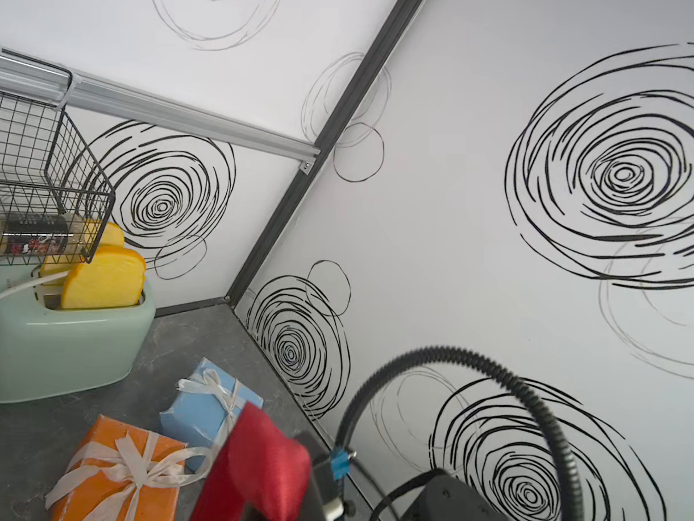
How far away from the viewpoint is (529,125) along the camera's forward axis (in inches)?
26.12

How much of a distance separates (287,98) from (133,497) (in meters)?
0.620

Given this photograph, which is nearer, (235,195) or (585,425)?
(585,425)

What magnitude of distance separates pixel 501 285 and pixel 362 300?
259 millimetres

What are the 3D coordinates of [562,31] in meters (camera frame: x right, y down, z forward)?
(0.321, -0.330, 0.638)

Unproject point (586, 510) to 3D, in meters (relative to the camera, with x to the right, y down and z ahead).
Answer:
(0.347, 0.347, 0.659)

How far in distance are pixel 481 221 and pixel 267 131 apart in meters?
0.402

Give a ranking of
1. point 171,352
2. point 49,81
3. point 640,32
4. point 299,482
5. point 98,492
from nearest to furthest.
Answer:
point 299,482
point 49,81
point 98,492
point 640,32
point 171,352

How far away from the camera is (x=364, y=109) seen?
796mm

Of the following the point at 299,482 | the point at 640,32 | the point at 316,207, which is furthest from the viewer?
the point at 316,207

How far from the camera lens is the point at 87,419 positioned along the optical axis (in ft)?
1.746

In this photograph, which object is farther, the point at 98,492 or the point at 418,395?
the point at 418,395

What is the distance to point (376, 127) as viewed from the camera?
2.578 ft

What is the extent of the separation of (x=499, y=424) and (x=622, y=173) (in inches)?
16.06

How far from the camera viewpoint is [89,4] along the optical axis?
1.194ft

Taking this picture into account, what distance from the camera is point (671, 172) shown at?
59.1cm

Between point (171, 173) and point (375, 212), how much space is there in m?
0.403

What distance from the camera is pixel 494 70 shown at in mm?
684

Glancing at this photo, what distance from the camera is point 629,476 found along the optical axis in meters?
0.632

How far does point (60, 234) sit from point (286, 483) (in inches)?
14.32

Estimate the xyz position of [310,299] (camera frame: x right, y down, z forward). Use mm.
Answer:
(-93, 84, 884)

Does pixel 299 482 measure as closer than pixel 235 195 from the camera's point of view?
Yes

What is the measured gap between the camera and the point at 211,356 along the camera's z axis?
30.64 inches
